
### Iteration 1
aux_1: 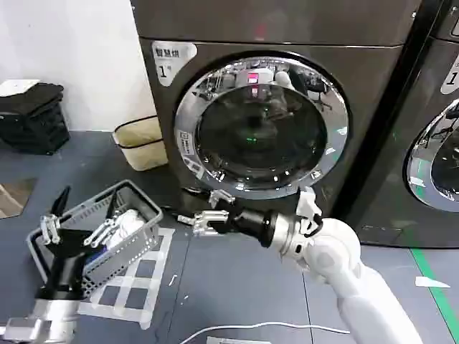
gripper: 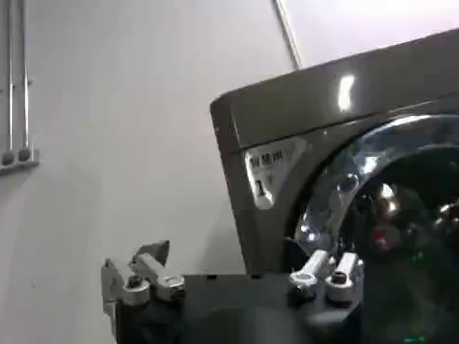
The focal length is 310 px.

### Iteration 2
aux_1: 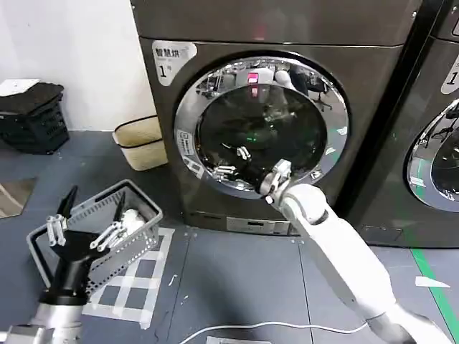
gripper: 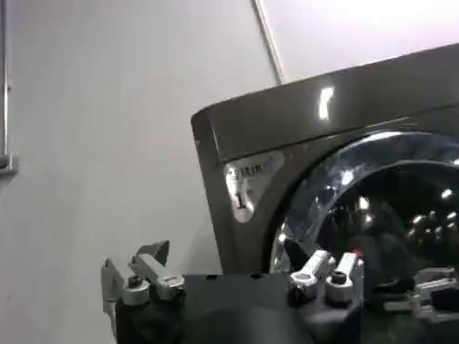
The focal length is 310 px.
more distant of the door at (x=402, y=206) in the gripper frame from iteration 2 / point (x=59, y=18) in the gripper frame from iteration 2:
Point (x=59, y=18) in the gripper frame from iteration 2.
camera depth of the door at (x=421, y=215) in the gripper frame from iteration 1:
55.4 cm.
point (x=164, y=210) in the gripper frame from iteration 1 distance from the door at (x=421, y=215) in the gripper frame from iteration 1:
109.9 cm.
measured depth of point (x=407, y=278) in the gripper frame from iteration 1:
53.6 cm.
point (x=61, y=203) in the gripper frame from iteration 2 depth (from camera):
146.9 cm.
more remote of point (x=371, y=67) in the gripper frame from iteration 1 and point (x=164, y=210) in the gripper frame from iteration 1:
Point (x=164, y=210) in the gripper frame from iteration 1.
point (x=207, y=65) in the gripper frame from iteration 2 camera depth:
166.3 cm.
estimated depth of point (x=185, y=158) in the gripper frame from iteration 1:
150.0 cm.
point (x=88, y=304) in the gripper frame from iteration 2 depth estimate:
132.4 cm.
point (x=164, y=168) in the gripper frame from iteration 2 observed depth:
149.5 cm.
